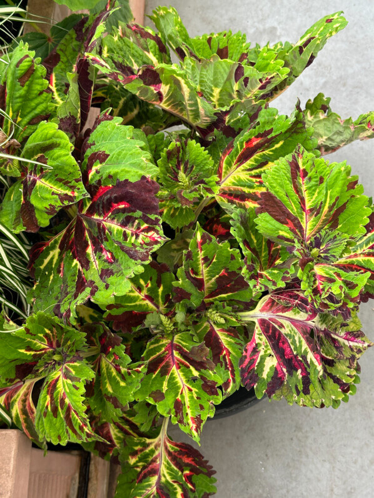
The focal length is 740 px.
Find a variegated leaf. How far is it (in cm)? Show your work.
Pixel: (98, 248)
Endpoints: (37, 309), (157, 185)
Apparent size = √((157 - 37)² + (309 - 185)²) = 173 px
True size ≈ 15.0 cm
Distance from the camera = focal length × true size / apparent size = 740 × 15.0 / 173 = 64.2 cm
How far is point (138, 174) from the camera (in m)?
0.630
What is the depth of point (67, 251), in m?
0.686
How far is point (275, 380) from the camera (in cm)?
71.2
